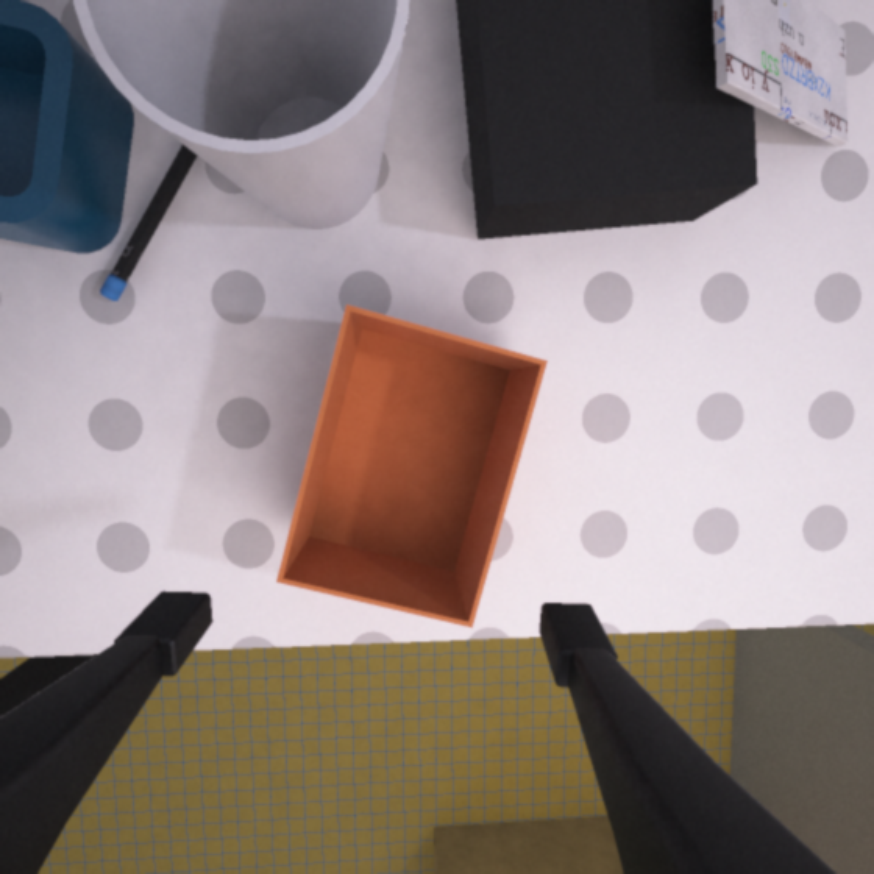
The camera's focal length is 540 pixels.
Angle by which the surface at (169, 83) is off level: 83 deg
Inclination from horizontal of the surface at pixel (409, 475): 0 deg
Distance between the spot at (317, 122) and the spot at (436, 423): 139 mm
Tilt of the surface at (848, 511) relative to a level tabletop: 0 deg
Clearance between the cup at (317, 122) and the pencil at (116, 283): 14 mm
